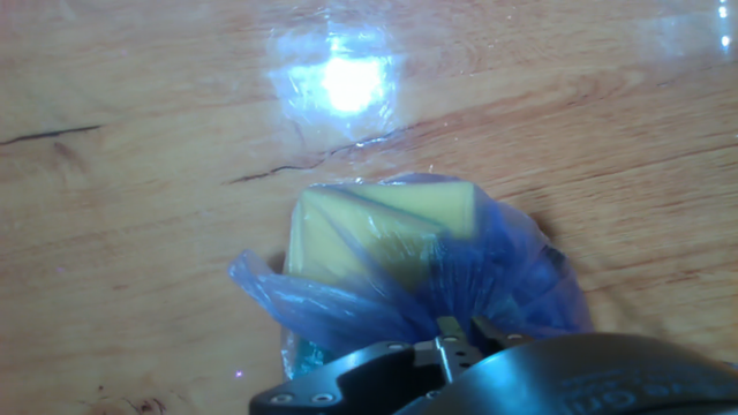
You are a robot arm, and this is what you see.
How far off is the point at 183,69 from whoever took this picture?
1) 406 mm
2) 1405 mm
3) 756 mm
=> 1
Can you estimate how far the point at 262,228 is from the point at 693,202?
1) 355 mm
2) 737 mm
3) 3175 mm
4) 1530 mm
=> 1
Depth estimate for the point at 663,30, please.
1) 415 mm
2) 280 mm
=> 1
